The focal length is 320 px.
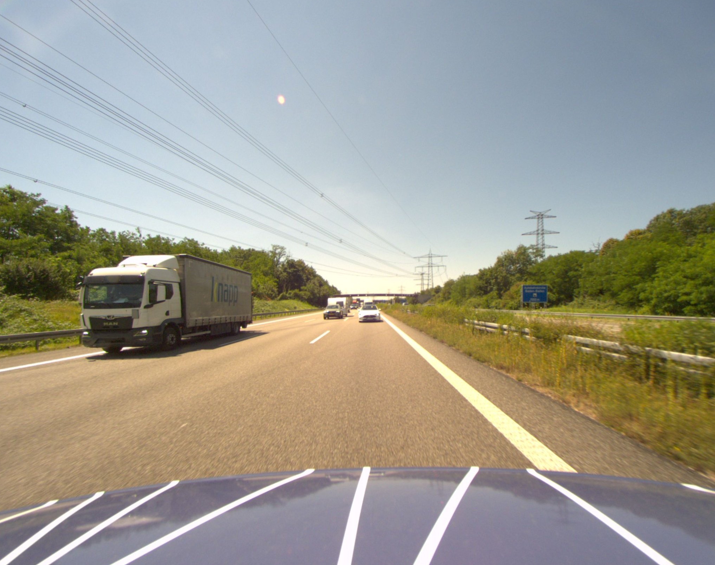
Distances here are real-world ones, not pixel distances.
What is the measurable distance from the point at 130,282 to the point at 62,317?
12.7 m

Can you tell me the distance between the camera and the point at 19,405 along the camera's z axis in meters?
5.85

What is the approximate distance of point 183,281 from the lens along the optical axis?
1319 centimetres

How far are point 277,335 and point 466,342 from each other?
36.0 ft

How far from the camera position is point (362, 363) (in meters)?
8.71

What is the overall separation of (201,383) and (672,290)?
41.6 meters

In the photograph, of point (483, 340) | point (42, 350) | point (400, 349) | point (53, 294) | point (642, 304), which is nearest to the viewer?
point (483, 340)

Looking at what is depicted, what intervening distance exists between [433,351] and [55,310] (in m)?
23.0

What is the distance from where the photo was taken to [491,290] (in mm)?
75845

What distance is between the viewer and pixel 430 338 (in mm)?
14023

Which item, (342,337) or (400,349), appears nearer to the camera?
(400,349)

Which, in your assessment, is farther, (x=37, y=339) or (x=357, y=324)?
(x=357, y=324)

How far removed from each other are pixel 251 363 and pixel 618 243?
59835 millimetres

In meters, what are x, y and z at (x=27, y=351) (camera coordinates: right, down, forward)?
(-14.13, 3.00, 13.95)

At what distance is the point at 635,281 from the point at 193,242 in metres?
69.4

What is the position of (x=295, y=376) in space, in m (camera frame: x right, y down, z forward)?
(-1.45, 2.22, 7.41)

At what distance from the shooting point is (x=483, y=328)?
1115 centimetres

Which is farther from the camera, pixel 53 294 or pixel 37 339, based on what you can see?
pixel 53 294

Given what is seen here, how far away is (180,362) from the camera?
989 cm

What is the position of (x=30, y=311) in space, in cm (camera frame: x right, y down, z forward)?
(-1753, 162, 1764)

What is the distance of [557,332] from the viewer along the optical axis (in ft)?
22.5

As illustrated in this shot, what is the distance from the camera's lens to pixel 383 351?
417 inches

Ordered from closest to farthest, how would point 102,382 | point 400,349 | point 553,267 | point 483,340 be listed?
point 102,382
point 483,340
point 400,349
point 553,267
